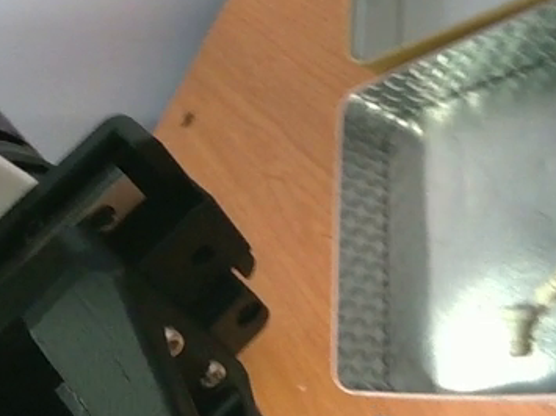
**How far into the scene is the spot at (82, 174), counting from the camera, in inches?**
roughly 5.2 inches

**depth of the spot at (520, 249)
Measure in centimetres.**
roughly 30.6 centimetres

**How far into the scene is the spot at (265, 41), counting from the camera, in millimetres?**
roughly 526 millimetres

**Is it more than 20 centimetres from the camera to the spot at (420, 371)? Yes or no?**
yes

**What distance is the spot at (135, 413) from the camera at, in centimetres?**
roughly 10.2 centimetres

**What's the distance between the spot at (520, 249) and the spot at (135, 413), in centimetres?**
roughly 25.1 centimetres

